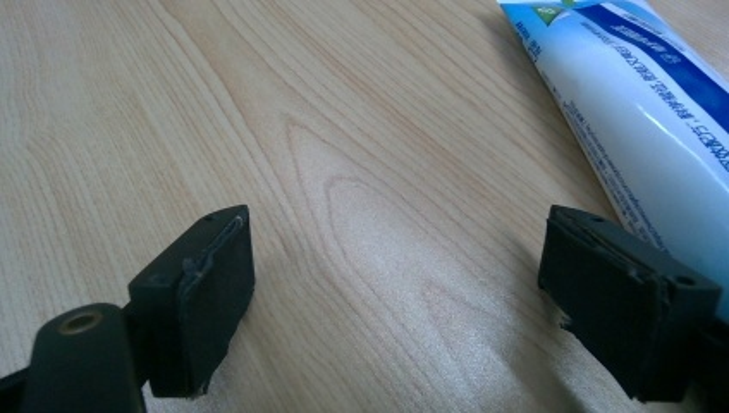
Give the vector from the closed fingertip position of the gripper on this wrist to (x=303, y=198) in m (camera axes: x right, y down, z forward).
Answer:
(-0.027, -0.009, 0.003)

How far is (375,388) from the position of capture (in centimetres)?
9.0

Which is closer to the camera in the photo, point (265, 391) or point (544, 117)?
point (265, 391)

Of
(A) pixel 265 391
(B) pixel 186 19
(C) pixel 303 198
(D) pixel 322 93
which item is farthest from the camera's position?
(B) pixel 186 19

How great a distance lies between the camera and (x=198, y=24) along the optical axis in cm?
15.7

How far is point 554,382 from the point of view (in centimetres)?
9.0

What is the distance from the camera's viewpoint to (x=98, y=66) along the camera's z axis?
146 millimetres

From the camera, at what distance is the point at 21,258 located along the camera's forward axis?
10.7 centimetres

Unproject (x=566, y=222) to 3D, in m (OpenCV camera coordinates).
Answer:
(0.043, 0.004, 0.080)

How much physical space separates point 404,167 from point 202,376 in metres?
0.081

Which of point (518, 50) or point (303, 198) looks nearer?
point (303, 198)

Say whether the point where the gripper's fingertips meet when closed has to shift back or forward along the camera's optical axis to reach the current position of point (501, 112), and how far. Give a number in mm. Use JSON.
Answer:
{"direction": "forward", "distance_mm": 19}

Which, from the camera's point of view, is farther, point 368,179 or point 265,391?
point 368,179

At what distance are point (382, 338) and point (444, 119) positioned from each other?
76 millimetres

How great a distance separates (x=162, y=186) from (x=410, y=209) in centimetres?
7.8

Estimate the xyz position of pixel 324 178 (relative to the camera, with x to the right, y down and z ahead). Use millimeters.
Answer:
(-13, -9, 119)

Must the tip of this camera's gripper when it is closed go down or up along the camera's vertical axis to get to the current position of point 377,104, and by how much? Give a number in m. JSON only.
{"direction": "up", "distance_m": 0.043}

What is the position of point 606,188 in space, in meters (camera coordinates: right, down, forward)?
(0.070, -0.005, 0.107)

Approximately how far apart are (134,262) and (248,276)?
1.68 inches

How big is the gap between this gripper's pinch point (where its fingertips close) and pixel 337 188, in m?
0.021

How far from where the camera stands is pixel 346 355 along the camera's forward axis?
0.306ft

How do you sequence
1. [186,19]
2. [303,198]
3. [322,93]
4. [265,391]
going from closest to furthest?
1. [265,391]
2. [303,198]
3. [322,93]
4. [186,19]

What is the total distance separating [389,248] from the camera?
4.21 inches

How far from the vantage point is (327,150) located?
12.4 cm

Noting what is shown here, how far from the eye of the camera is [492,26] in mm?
154

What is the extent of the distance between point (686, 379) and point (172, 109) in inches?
6.13

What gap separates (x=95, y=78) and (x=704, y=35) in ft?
0.791
